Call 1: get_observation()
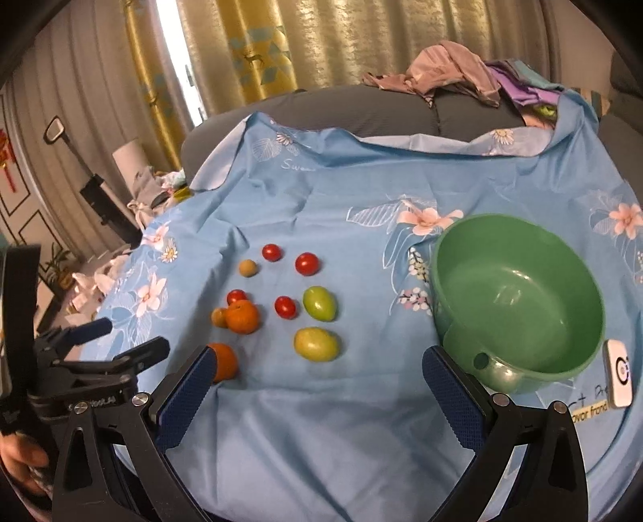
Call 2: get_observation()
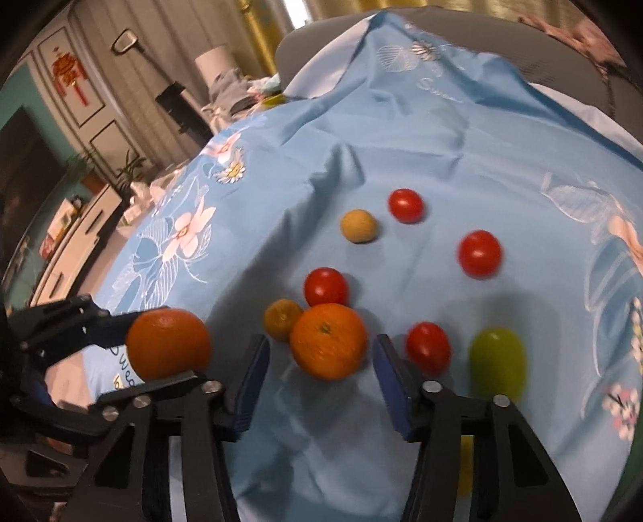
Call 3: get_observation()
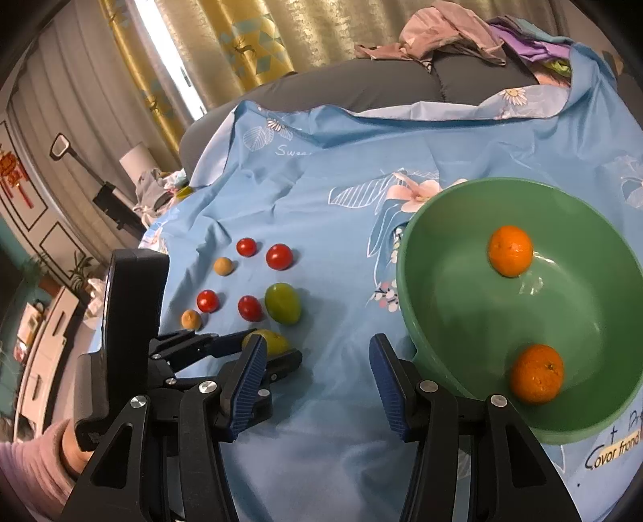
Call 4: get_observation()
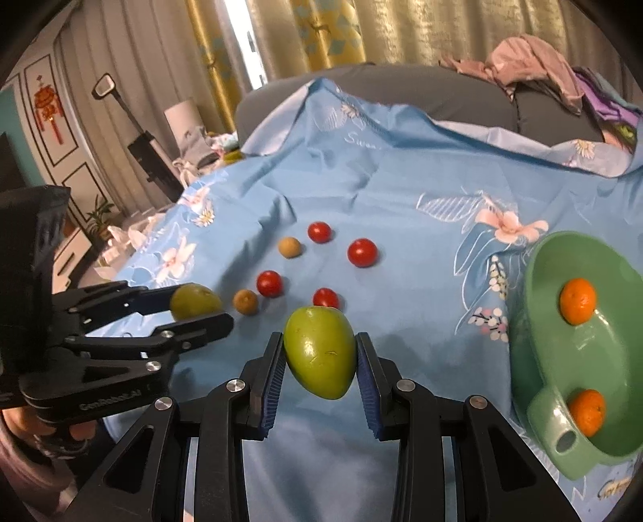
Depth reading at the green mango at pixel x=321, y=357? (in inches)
About 3.9in from the camera.

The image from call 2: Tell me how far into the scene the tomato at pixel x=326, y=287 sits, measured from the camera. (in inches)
Maybe 5.7in.

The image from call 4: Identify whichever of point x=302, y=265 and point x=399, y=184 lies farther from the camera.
Point x=399, y=184 is further away.

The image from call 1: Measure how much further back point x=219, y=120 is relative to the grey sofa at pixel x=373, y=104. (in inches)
That's about 3.6in.

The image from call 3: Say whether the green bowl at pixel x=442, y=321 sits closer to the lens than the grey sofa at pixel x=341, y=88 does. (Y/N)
Y

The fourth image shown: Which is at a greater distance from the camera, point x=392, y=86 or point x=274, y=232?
It would be point x=392, y=86.

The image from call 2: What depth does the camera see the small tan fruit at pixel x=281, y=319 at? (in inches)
5.6in or so.

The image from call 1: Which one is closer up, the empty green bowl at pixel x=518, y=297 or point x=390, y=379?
It's point x=390, y=379.

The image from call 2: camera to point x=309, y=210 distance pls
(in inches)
Around 7.5in.

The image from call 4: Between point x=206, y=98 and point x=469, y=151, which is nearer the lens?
Point x=469, y=151 is closer to the camera.

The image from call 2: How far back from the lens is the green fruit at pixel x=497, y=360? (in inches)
3.5in, roughly.

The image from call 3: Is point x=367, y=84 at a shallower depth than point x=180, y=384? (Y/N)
N

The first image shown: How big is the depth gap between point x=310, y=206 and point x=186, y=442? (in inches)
Approximately 10.1in.

